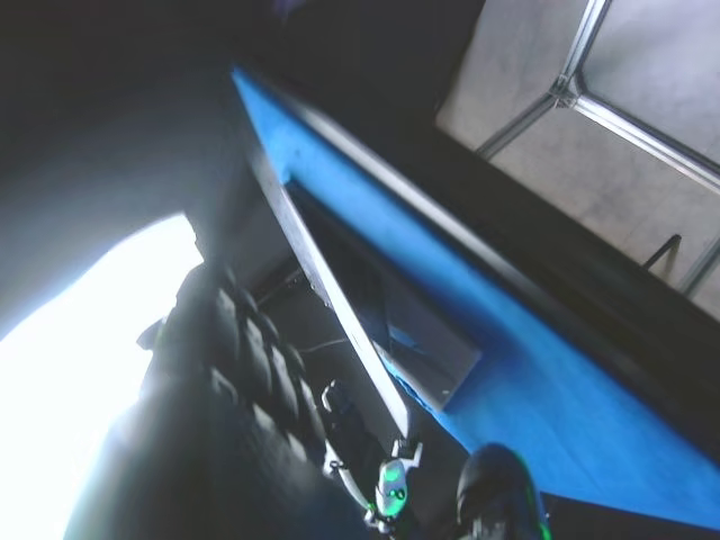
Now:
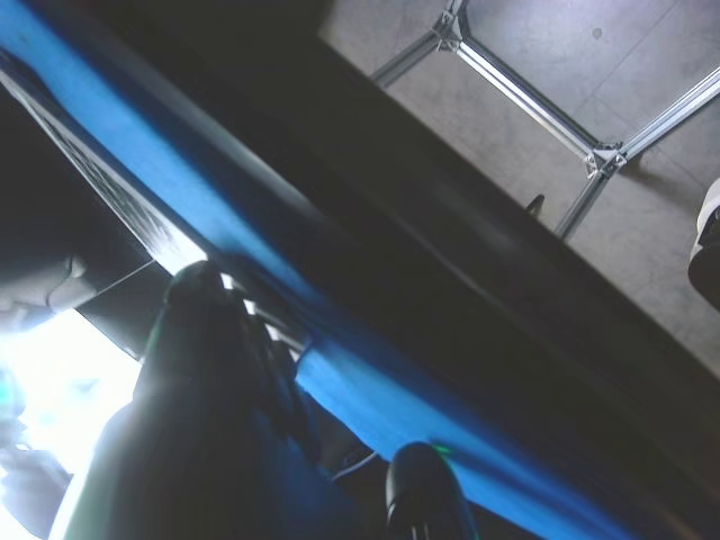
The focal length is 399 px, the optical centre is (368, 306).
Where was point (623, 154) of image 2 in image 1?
out of view
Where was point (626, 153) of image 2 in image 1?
out of view
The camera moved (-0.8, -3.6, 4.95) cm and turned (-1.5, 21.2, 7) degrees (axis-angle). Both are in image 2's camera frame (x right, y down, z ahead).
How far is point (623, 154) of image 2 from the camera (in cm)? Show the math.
Match in image 1: out of view, so can't triangulate
Estimated depth ≈ 35.9 cm
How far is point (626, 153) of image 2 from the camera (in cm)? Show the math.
Match in image 1: out of view, so can't triangulate
Estimated depth ≈ 35.8 cm
